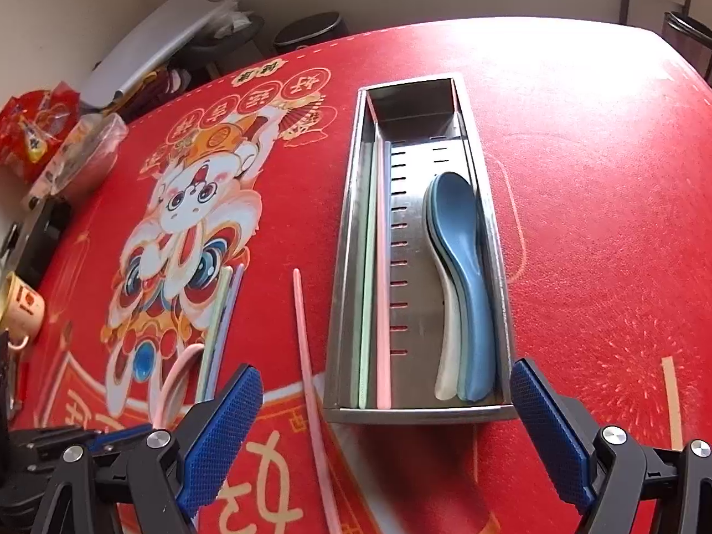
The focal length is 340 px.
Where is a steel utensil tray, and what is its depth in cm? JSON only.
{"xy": [356, 221], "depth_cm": 22.5}
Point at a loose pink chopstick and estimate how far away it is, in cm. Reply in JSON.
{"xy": [311, 402], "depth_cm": 20.3}
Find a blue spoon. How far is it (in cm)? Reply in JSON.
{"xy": [464, 265], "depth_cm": 19.7}
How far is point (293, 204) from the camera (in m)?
0.29
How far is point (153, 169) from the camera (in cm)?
40.8
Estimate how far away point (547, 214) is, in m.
0.23
